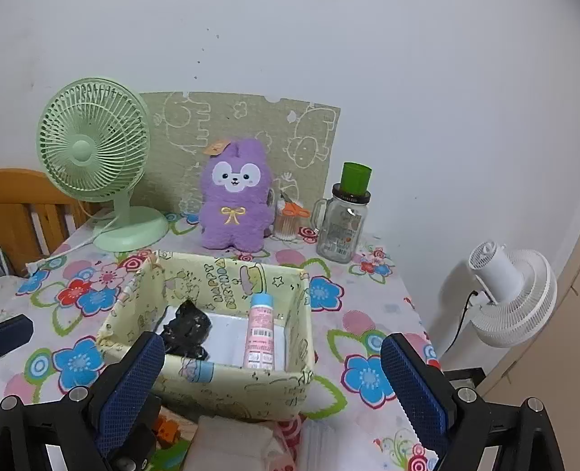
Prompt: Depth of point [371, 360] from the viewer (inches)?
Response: That's 13.5 inches.

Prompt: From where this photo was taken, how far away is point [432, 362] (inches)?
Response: The camera is 13.6 inches from point [432, 362].

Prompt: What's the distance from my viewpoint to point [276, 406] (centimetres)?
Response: 22.7 centimetres.

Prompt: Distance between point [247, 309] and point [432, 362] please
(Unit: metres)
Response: Estimated: 0.285 metres.

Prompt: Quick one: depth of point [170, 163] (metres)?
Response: About 0.574 metres from the camera.

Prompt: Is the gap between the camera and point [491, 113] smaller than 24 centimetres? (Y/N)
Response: N

